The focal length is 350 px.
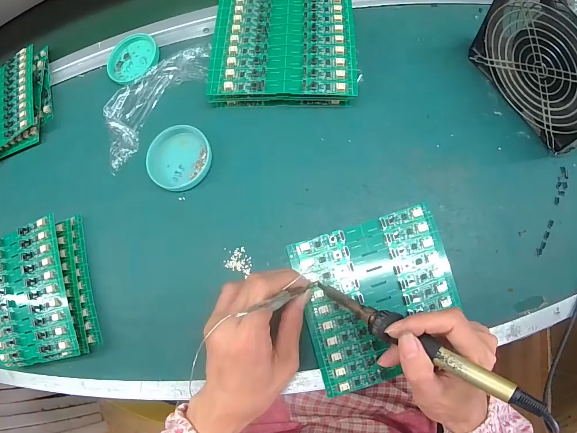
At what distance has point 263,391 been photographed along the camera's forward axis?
0.767ft

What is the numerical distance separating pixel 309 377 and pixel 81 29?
51.7 cm

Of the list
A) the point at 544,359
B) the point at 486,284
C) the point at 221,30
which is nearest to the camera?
the point at 486,284

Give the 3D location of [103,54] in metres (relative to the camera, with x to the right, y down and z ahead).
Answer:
(-0.232, -0.205, 0.367)

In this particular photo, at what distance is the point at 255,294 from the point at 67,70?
0.388 metres

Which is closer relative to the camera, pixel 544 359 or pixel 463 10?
pixel 463 10

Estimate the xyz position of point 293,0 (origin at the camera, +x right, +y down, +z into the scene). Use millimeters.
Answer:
(9, -230, 326)

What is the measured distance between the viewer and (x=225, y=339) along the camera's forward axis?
8.93 inches

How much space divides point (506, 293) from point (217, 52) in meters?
0.370

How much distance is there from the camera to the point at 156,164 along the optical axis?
33.3cm

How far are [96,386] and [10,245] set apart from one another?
18.0 centimetres

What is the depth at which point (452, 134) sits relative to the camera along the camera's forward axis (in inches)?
12.51

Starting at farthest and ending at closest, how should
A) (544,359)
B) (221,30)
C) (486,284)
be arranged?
(544,359)
(221,30)
(486,284)

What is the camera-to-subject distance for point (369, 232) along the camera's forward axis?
0.306 m

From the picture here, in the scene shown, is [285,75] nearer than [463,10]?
Yes

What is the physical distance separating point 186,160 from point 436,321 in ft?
0.858

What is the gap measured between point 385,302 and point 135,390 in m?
0.249

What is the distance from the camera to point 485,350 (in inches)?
7.85

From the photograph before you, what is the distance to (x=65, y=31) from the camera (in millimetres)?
386

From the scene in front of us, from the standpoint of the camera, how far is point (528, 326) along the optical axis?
27.3 cm

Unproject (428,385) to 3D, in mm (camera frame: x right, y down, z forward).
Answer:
(95, 113, 203)

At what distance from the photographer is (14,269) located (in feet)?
0.954
